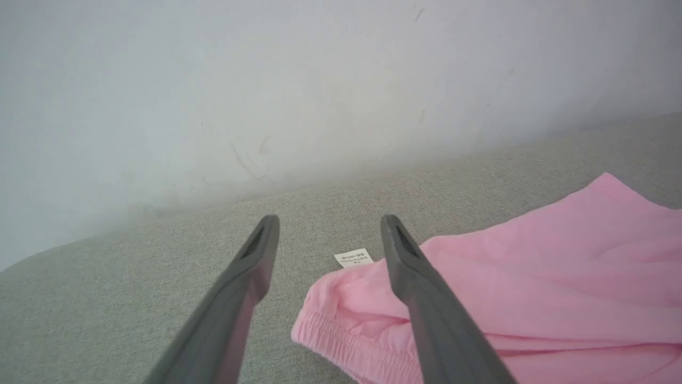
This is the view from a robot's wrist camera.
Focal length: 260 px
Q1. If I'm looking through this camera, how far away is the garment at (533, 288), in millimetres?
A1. I'd say 187 mm.

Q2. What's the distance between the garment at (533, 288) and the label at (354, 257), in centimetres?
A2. Estimated: 13.3 cm.

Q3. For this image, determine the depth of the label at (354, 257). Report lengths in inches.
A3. Close to 8.8 in.

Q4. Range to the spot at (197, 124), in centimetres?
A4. That's 31.8 cm.

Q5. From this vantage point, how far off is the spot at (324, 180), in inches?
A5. I'd estimate 16.5 in.

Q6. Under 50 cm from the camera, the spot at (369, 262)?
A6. Yes

